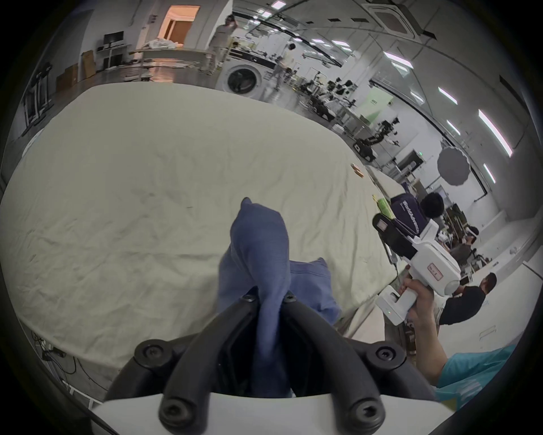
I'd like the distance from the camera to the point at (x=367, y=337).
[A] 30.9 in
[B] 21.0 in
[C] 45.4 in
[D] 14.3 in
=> [D] 14.3 in
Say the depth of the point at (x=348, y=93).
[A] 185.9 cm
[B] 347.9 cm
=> [B] 347.9 cm
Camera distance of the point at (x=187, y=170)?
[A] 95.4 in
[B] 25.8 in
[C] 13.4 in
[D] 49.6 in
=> [C] 13.4 in
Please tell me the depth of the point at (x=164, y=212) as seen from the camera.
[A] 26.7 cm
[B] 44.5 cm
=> [A] 26.7 cm
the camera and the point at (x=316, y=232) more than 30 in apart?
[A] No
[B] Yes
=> [A] No
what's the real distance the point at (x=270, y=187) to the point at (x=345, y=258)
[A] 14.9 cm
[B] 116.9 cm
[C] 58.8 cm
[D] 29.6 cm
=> [D] 29.6 cm
